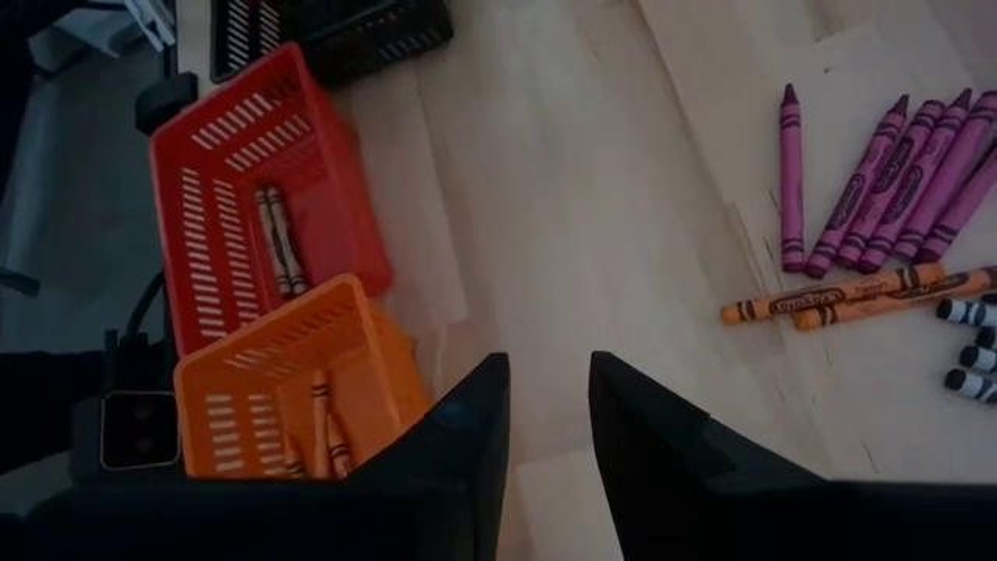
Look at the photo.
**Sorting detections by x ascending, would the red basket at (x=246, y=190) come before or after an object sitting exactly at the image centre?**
before

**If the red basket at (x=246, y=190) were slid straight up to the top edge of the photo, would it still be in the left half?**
yes

